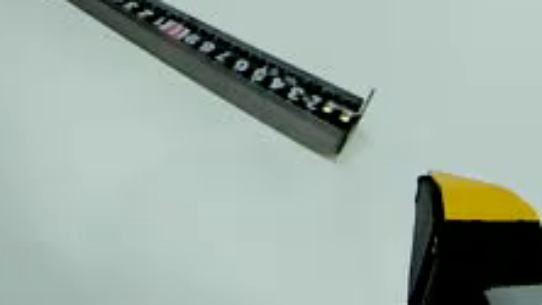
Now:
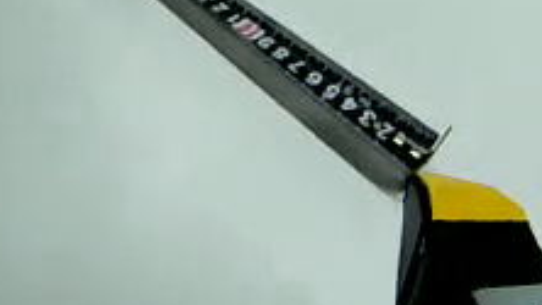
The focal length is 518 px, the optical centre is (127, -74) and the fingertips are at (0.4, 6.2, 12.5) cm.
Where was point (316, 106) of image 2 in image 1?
[248, 90]
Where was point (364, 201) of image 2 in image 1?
[307, 170]
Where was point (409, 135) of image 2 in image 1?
[337, 102]
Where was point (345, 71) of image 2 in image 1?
[268, 56]
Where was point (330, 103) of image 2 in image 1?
[260, 85]
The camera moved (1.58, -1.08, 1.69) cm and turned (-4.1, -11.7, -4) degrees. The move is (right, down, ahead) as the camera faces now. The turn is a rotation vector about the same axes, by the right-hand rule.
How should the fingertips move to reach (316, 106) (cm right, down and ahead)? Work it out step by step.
Match in image 1: (248, 90)
Lens distortion: too large to triangulate
Depth ≈ 19.7 cm
Right of the camera ≈ 7.9 cm
Down from the camera ≈ 7.5 cm
Offset = (right, down, depth) - fingertips = (7.9, 7.5, 19.7) - (0.4, 6.2, 12.5) = (7.5, 1.3, 7.2) cm
Is that point where the fingertips would close? no
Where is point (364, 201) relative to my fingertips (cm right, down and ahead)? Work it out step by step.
Match in image 1: (307, 170)
Lens distortion: too large to triangulate
Depth ≈ 16.8 cm
Right of the camera ≈ 9.4 cm
Down from the camera ≈ 10.9 cm
Offset = (right, down, depth) - fingertips = (9.4, 10.9, 16.8) - (0.4, 6.2, 12.5) = (9.0, 4.7, 4.3) cm
Is that point where the fingertips would close? no
